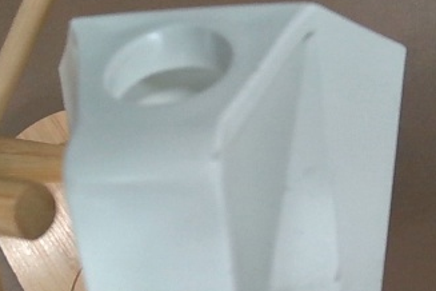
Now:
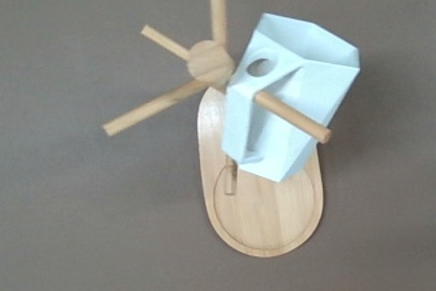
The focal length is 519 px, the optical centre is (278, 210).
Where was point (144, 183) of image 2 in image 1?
out of view
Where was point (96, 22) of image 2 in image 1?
out of view
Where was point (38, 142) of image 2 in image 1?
out of view
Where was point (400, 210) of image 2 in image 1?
hidden
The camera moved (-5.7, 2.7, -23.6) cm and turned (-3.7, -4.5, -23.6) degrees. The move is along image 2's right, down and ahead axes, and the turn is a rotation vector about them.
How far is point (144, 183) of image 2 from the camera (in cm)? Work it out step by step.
In image 1: out of view, so can't triangulate
Estimated depth: about 61.4 cm
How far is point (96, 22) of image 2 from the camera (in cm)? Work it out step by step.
In image 1: out of view, so can't triangulate
Estimated depth: about 58.9 cm
